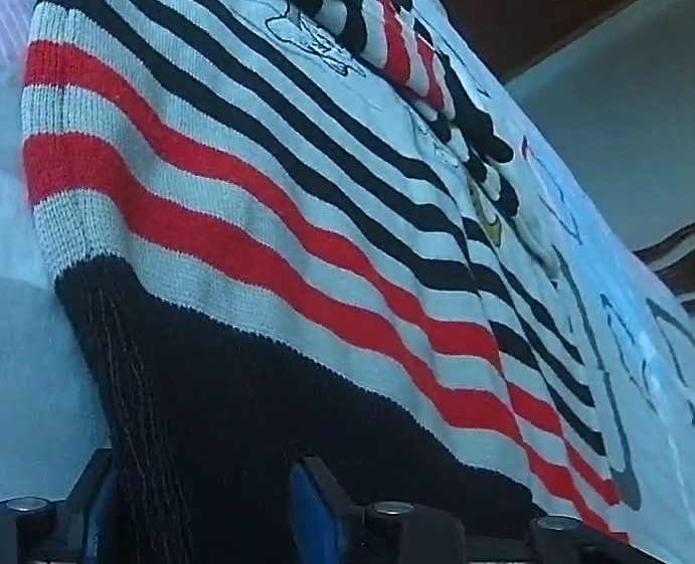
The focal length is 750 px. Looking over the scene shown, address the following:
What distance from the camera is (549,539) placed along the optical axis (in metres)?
0.094

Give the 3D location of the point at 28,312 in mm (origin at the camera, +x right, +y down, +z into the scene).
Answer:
(-63, 6, 141)

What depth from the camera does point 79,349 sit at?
14.7 centimetres

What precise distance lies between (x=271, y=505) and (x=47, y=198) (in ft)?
0.267

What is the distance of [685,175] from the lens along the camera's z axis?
9.706ft

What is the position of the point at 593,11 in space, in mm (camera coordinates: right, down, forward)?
(1298, -1357, 3535)

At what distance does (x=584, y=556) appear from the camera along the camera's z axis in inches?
3.56

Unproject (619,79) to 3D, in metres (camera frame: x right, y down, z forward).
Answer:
(1.353, -0.970, 3.430)

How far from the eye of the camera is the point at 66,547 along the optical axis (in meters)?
0.089

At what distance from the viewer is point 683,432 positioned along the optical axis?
739 mm

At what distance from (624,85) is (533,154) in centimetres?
301.9

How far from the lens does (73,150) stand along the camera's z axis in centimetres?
16.3

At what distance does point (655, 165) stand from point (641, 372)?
2.692m

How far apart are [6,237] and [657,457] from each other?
0.578 meters

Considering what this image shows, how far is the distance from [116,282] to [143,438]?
0.036 meters

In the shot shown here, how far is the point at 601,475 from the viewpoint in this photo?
1.374 ft

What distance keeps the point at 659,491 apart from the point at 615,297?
9.48 inches

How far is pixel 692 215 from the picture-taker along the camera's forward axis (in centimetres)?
285.7
